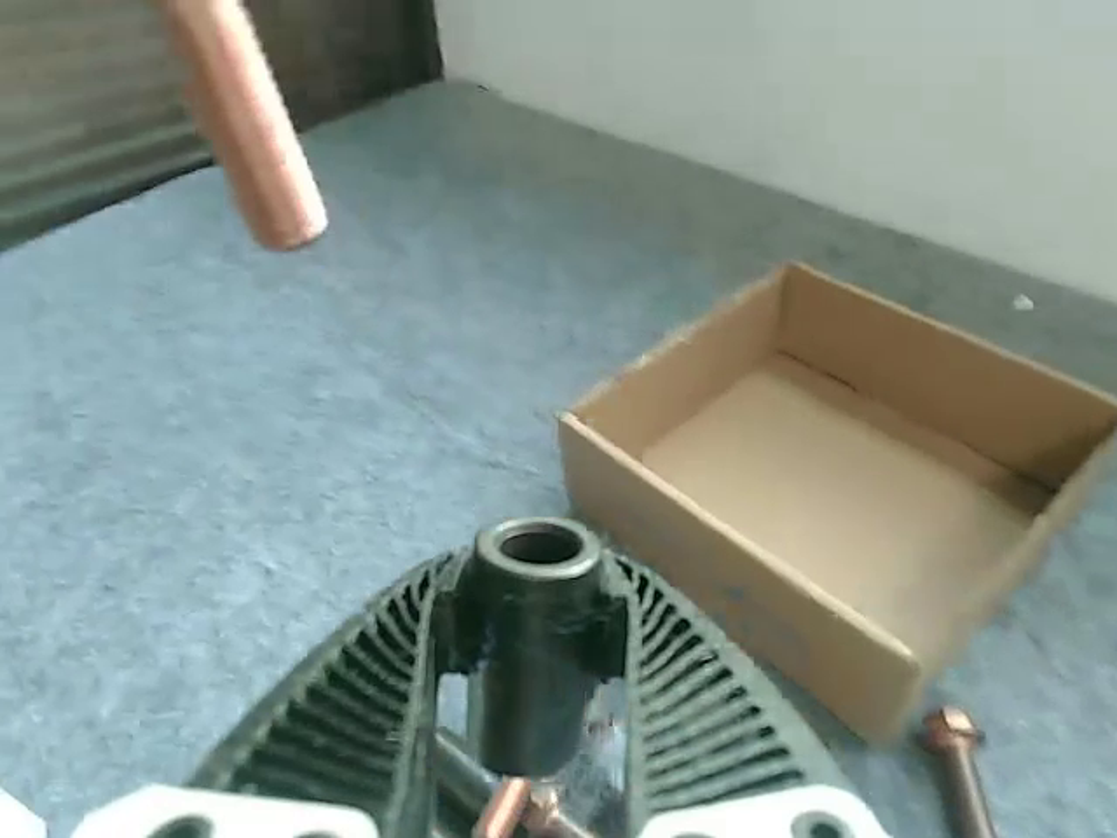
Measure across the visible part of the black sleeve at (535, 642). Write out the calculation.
True size ~ 4.0 cm
Opposite edges: (511, 773), (559, 519)
Size in pixels = sqrt((559 - 511)**2 + (773 - 519)**2) = 258 px
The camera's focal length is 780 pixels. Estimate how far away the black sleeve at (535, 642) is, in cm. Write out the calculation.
Distance from the camera = focal length * true size / size in pixels = 780 * 4.0 / 258 = 12.1 cm
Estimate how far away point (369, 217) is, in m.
0.550
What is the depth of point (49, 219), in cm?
59.8
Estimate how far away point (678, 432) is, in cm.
36.7
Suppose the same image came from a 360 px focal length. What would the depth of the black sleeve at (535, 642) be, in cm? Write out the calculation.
Distance from the camera = focal length * true size / size in pixels = 360 * 4.0 / 258 = 5.6 cm
